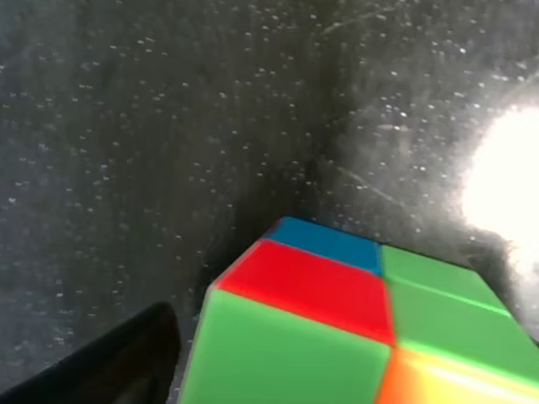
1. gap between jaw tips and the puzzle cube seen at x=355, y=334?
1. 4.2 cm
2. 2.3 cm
1. 4.2 cm
